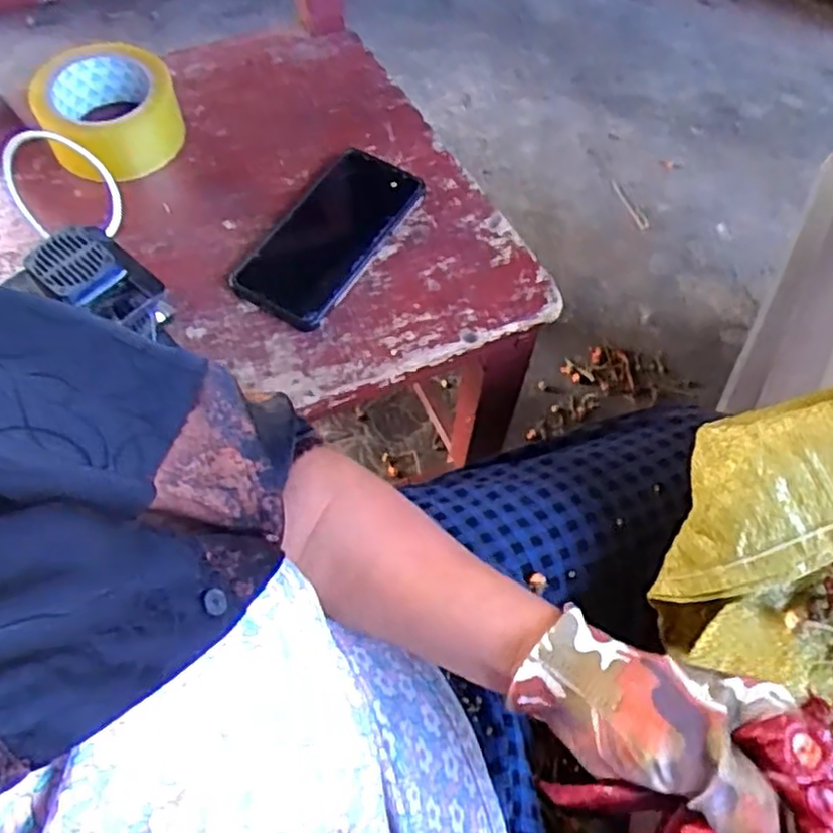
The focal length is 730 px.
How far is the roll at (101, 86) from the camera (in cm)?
63.9
